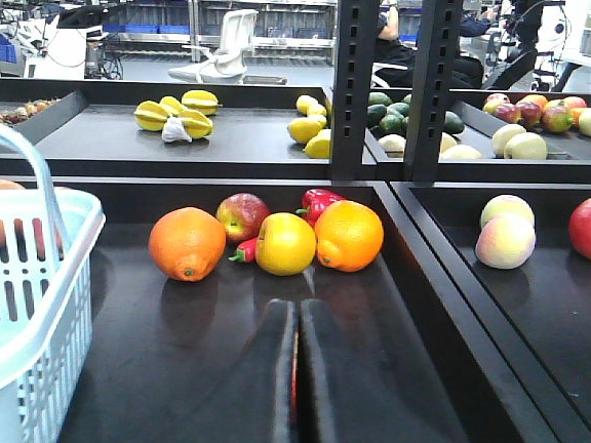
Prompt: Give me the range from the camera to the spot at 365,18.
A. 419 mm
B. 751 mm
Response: B

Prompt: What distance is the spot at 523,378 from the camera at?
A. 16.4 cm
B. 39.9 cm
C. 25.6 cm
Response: B

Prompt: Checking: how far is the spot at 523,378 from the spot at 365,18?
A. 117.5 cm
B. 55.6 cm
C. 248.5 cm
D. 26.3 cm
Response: B

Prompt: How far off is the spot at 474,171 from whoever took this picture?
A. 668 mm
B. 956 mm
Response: B

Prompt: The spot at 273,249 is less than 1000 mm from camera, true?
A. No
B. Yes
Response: B

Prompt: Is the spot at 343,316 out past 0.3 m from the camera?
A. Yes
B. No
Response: A

